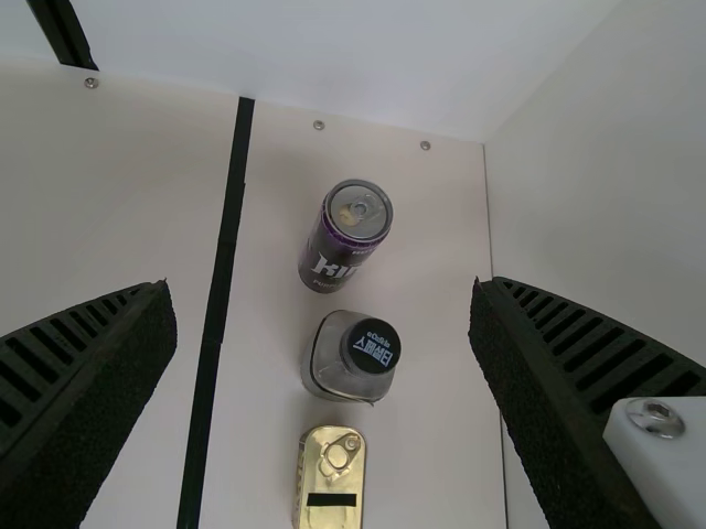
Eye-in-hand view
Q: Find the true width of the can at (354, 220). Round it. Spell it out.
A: five centimetres
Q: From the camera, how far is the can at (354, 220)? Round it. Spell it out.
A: thirty-four centimetres
